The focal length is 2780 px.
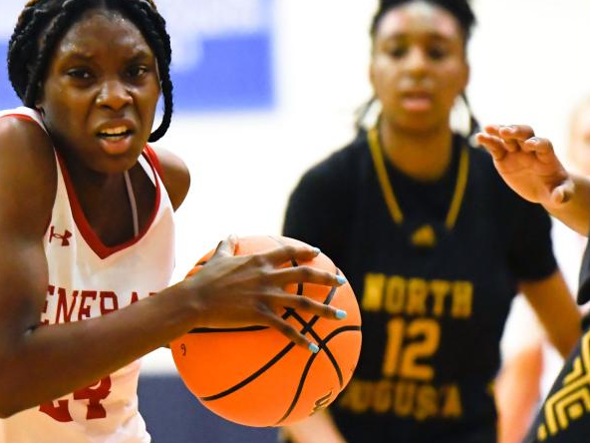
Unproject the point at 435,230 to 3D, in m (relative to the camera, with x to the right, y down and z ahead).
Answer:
(0.43, 0.03, 8.46)

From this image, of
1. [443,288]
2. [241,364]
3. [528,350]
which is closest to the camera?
[241,364]

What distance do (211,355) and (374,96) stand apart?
3485 millimetres

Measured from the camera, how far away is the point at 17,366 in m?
5.16

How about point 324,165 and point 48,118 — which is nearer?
point 48,118

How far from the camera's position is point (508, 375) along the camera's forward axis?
12.5 metres

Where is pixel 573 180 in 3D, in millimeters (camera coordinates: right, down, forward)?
(606, -90, 6065)

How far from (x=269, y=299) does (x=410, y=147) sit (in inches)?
135

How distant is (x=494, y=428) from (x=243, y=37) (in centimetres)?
422

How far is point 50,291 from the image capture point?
5830 millimetres

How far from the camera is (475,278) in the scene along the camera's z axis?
8404 mm

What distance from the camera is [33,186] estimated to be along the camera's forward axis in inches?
218

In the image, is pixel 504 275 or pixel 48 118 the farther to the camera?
pixel 504 275

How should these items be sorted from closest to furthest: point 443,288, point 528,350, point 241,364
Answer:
1. point 241,364
2. point 443,288
3. point 528,350

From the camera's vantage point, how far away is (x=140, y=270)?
242 inches

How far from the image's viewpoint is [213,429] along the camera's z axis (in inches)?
475

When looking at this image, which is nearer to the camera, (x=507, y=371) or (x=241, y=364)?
(x=241, y=364)

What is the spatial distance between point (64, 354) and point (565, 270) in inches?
283

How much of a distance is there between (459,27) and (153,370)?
3.37m

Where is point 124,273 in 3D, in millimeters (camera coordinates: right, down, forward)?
(-373, 114, 6056)

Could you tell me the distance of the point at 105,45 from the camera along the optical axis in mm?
5658

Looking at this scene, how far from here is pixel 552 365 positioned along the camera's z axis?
1203 centimetres

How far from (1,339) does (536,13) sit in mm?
7922
